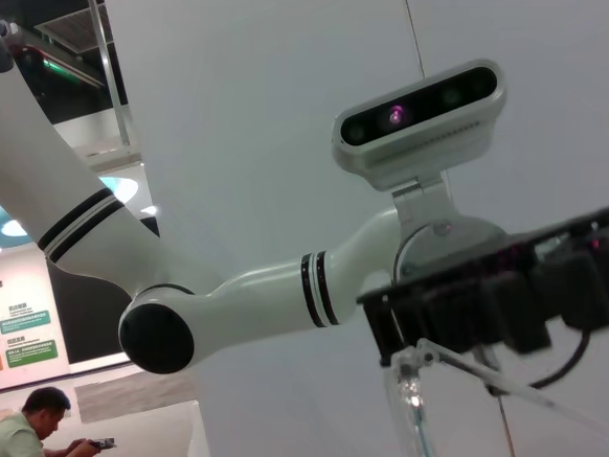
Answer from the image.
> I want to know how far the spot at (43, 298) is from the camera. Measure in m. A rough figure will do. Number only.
5.53
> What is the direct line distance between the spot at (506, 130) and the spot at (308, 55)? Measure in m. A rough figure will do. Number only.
0.27
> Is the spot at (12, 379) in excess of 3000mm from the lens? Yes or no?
Yes.
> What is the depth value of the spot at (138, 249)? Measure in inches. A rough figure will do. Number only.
20
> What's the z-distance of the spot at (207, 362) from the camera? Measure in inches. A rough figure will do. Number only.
33
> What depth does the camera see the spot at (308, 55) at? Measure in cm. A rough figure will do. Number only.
83
